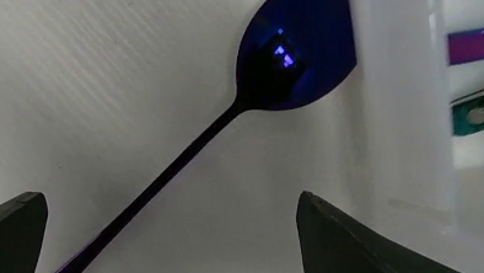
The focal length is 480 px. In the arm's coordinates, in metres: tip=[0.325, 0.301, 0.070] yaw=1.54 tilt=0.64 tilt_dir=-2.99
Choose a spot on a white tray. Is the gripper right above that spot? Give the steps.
White tray: pixel (387, 33)
Spot straight below the gripper: (192, 159)
Error right in the image ≈ 0.062 m
Error up in the image ≈ 0.052 m
Image right, in the arm's axes = (cos(yaw), sin(yaw)) = (cos(1.54), sin(1.54)) = (0.031, 1.000)
Image up, in the arm's axes = (-sin(yaw), cos(yaw)) = (-1.000, 0.031)
Move = error right × image right + error up × image up = 0.062 × (0.031, 1.000) + 0.052 × (-1.000, 0.031) = (-0.050, 0.064) m
New position = tip + move = (0.325, 0.301) + (-0.050, 0.064) = (0.275, 0.365) m
Length of the move = √((-0.050)² + 0.064²) = 0.081 m
Lined up (within 0.02 m)? 0.081 ≥ 0.02, so no
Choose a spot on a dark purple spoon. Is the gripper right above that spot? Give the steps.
Dark purple spoon: pixel (203, 144)
Spot straight below the gripper: (192, 159)
Error right in the image ≈ 0.004 m
Error up in the image ≈ 0.007 m
Image right, in the arm's axes = (cos(yaw), sin(yaw)) = (cos(1.54), sin(1.54)) = (0.031, 1.000)
Image up, in the arm's axes = (-sin(yaw), cos(yaw)) = (-1.000, 0.031)
Move = error right × image right + error up × image up = 0.004 × (0.031, 1.000) + 0.007 × (-1.000, 0.031) = (-0.007, 0.004) m
New position = tip + move = (0.325, 0.301) + (-0.007, 0.004) = (0.318, 0.305) m
Length of the move = √((-0.007)² + 0.004²) = 0.008 m
Lined up (within 0.02 m)? 0.008 < 0.02, so yes
